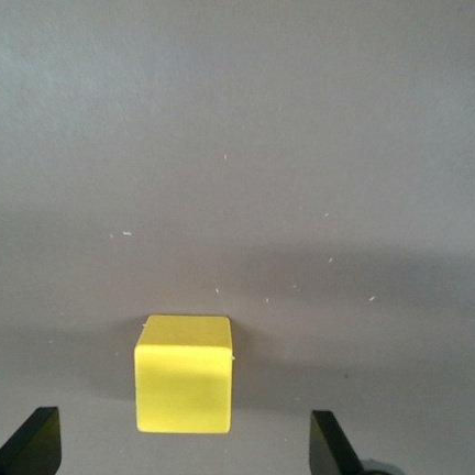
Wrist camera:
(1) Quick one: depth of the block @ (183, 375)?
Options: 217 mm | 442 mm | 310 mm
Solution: 217 mm
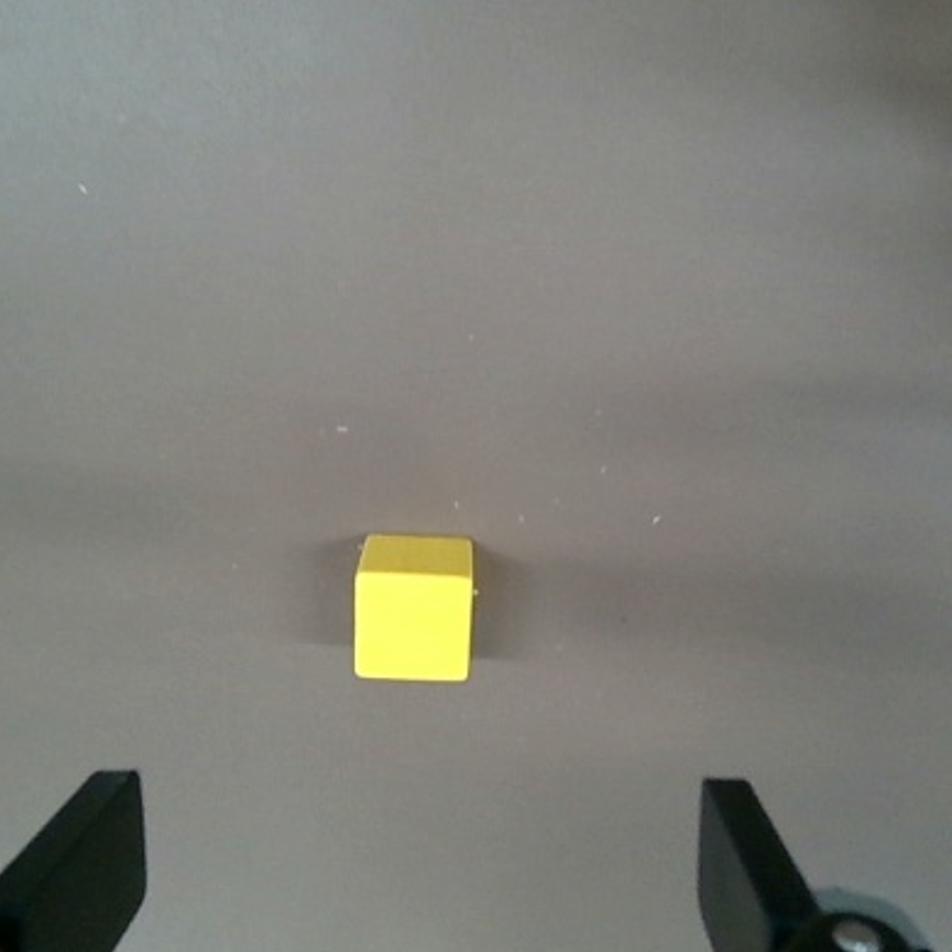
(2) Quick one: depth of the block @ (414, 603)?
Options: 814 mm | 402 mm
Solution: 402 mm
